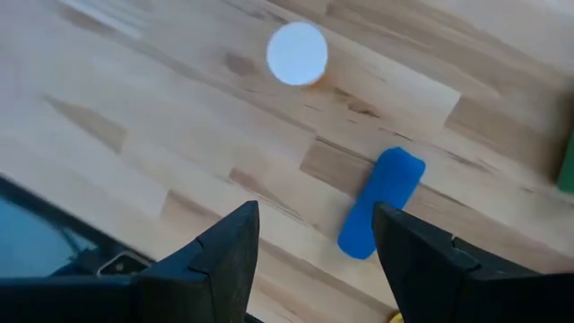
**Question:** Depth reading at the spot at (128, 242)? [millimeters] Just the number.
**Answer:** 355

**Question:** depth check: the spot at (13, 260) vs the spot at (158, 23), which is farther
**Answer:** spot at (13, 260)

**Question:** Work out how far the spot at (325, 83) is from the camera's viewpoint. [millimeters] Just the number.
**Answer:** 282

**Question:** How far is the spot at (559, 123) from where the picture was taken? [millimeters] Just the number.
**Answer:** 255

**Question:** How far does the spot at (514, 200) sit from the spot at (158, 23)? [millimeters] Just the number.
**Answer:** 392

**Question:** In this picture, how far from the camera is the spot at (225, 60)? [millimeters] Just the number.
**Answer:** 295

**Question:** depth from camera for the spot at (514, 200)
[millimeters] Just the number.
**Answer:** 272

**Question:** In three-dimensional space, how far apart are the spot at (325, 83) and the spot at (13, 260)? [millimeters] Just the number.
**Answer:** 467

